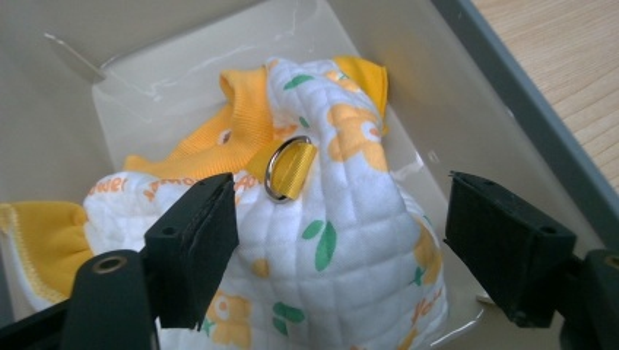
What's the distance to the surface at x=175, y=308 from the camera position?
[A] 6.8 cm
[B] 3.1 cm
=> [A]
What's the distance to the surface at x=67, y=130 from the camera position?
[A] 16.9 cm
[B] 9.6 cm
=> [A]
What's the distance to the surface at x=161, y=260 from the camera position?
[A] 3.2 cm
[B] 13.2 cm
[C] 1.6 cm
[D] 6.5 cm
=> [D]
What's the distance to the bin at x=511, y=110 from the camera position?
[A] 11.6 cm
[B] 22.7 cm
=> [A]
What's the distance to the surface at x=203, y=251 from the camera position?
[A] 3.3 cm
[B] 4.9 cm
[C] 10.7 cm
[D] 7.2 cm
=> [D]
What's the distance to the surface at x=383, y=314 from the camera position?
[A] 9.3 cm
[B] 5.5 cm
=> [A]
